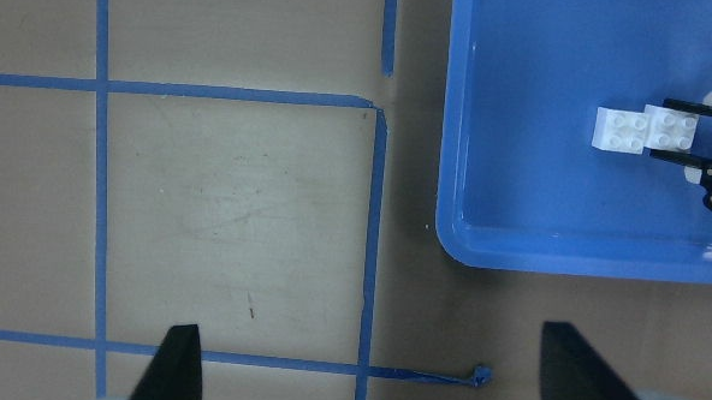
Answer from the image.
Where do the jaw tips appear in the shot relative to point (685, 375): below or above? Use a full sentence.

In the shot, the jaw tips are above point (685, 375).

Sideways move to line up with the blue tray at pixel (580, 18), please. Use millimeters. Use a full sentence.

Measured sideways from the fingers, the position of the blue tray at pixel (580, 18) is 183 millimeters right.

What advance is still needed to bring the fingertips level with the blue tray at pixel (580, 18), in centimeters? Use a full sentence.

The gripper's remaining advance to be level with the blue tray at pixel (580, 18) is 29.8 centimeters.

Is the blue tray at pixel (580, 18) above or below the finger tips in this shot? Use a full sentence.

The blue tray at pixel (580, 18) appears above the finger tips in the shot.

